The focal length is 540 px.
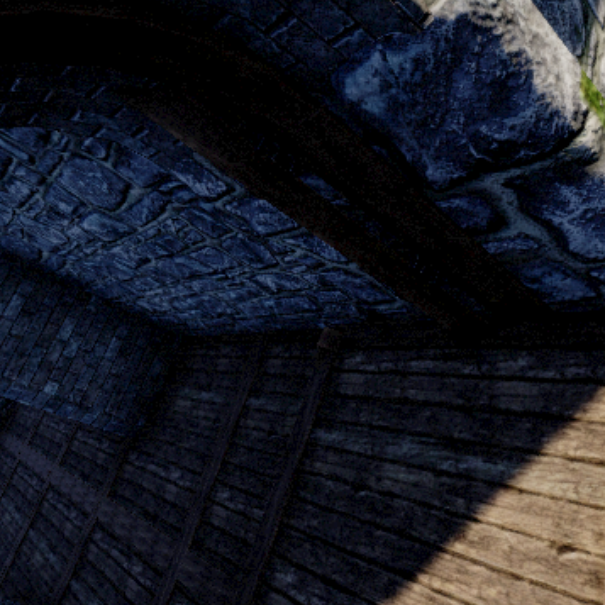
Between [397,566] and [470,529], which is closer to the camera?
[470,529]

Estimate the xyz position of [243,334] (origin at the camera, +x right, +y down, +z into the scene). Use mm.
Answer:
(-802, 451, 7854)

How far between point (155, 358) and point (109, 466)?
196 centimetres

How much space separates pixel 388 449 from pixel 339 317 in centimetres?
197

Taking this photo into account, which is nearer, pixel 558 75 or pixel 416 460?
pixel 558 75

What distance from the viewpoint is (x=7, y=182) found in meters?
5.35

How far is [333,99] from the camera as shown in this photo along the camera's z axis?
7.58 ft

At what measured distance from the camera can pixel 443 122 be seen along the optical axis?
86.4 inches

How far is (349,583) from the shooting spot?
378 centimetres

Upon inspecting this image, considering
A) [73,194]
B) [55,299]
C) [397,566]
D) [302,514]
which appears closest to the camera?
[397,566]

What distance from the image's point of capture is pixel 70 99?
2695mm

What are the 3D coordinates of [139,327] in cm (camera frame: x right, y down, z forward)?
(-260, 40, 916)

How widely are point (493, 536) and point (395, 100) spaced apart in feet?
8.21

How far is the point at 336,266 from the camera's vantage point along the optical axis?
13.0 ft

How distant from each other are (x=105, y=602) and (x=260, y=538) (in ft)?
13.0

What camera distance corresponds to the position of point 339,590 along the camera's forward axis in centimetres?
383

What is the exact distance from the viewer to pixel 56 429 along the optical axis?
1262cm

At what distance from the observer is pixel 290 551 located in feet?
14.4

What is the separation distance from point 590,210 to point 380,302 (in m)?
2.09

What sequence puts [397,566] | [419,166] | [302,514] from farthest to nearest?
[302,514] → [397,566] → [419,166]

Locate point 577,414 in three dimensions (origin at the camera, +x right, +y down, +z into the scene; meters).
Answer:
(1.61, 0.65, 3.04)

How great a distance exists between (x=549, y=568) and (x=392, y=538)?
113 centimetres

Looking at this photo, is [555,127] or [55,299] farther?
[55,299]
